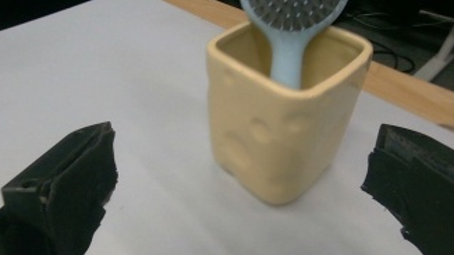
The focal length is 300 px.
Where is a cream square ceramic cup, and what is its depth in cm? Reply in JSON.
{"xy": [277, 126], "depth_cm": 17.1}
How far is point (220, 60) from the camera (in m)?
0.181
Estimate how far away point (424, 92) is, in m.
0.356
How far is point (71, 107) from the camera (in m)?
0.324
